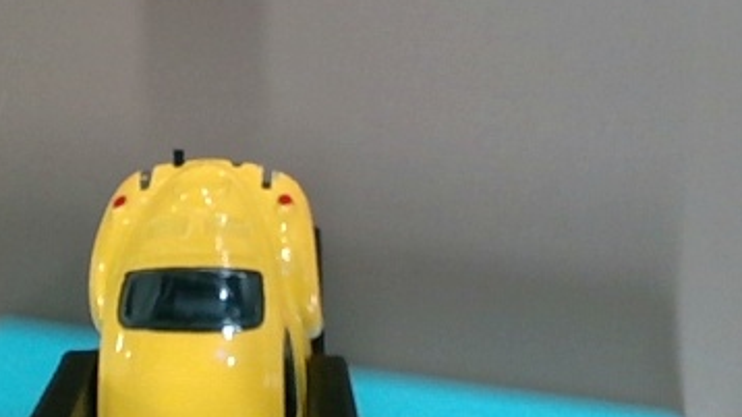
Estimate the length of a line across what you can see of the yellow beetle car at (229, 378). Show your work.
True size ≈ 3.7 cm
Endpoints: (100, 378), (305, 378)
Apparent size = 305 − 100 = 205 px
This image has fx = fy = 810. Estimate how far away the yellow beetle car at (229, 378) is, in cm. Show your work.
Depth = focal length × true size / apparent size = 810 × 3.7 / 205 = 14.6 cm
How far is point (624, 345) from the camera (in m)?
0.318
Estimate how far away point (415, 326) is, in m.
0.329
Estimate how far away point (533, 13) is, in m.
0.306
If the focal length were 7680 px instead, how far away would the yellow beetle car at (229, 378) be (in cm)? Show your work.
Depth = focal length × true size / apparent size = 7680 × 3.7 / 205 = 138.6 cm
